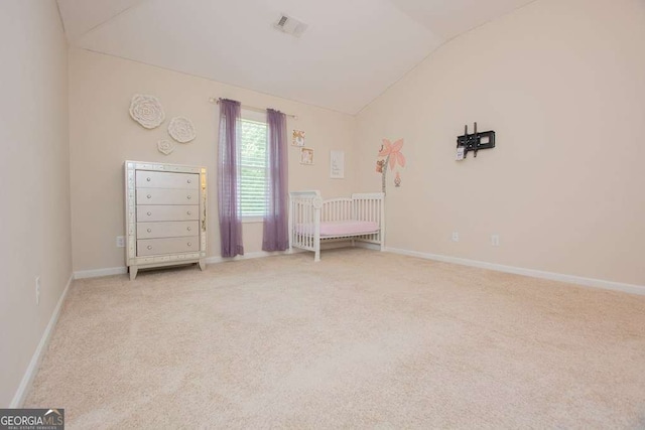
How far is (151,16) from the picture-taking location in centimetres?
255

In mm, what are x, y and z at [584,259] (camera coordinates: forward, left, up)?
(2475, -2262, -384)

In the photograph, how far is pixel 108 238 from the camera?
9.25 ft

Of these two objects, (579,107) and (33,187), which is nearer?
(33,187)

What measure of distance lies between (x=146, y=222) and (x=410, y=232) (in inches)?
122

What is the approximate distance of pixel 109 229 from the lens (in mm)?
2824

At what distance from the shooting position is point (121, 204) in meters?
2.89

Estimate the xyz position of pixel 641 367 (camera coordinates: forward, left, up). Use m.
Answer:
(1.23, -1.38, -0.66)

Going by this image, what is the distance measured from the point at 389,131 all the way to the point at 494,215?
1.88m

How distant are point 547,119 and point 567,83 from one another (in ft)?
1.04

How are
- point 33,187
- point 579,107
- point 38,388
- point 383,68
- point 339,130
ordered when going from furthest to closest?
point 339,130 > point 383,68 > point 579,107 > point 33,187 > point 38,388

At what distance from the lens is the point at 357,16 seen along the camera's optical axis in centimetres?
296

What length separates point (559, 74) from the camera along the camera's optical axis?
101 inches

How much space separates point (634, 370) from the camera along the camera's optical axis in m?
1.21

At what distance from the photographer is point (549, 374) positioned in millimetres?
1174

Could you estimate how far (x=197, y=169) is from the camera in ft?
9.61

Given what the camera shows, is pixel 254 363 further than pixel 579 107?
No

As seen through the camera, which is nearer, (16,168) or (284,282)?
(16,168)

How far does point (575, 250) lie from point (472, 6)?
2537 mm

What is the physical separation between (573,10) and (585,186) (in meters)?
1.54

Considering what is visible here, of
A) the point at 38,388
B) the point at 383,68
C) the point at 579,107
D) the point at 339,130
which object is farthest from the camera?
the point at 339,130

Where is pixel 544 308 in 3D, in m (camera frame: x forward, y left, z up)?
(1.92, -1.49, -0.63)

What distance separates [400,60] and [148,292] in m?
3.81
